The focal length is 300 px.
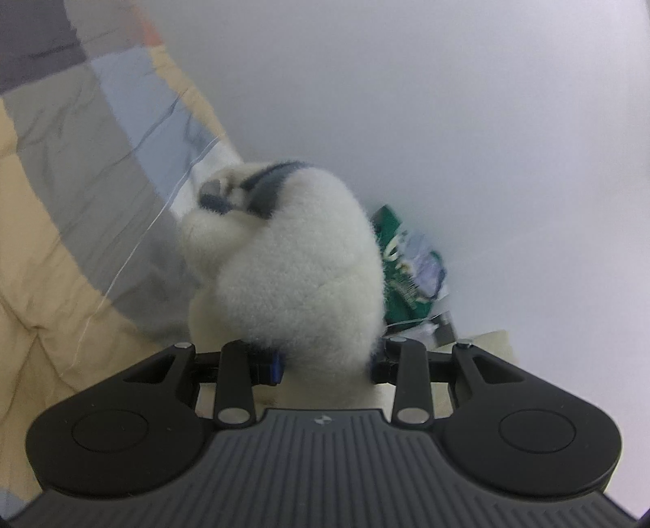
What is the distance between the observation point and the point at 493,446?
0.047 meters

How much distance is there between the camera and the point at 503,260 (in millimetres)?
1250

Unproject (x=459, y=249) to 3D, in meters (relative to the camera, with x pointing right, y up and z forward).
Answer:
(0.621, 0.067, 1.353)

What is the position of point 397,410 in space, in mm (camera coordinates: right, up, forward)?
(16, -35, 65)

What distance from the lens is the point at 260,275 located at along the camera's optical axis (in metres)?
0.095

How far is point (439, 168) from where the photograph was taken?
1101 millimetres

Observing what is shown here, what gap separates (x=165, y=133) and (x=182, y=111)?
5.9 centimetres

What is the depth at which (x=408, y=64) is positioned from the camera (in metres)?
0.841

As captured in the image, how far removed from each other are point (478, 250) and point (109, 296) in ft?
4.805

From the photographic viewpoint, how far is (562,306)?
99.4 cm

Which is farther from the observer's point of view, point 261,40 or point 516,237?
point 516,237

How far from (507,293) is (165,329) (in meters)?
1.299

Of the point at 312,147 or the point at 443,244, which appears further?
the point at 443,244

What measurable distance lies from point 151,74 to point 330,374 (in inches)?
19.91

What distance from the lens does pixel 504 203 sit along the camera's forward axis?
3.907 ft

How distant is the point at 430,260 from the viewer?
1.248m

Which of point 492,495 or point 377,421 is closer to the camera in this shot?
point 492,495

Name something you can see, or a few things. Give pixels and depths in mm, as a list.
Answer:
- patchwork quilt (74, 211): 206 mm
- fleece garment (297, 268): 95 mm
- plain white wall (447, 121): 971 mm
- green printed bag (402, 275): 1152 mm
